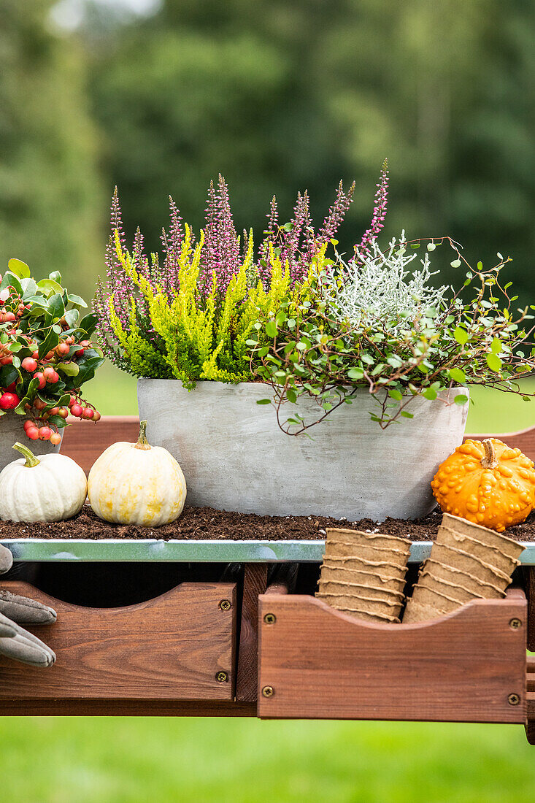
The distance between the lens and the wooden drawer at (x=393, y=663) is 1.12 m.
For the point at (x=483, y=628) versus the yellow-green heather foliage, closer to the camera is the point at (x=483, y=628).
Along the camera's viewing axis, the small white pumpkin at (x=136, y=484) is 1.23 m out.
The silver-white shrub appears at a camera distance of 1.27 m.
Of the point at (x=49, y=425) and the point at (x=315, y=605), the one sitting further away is the point at (x=49, y=425).
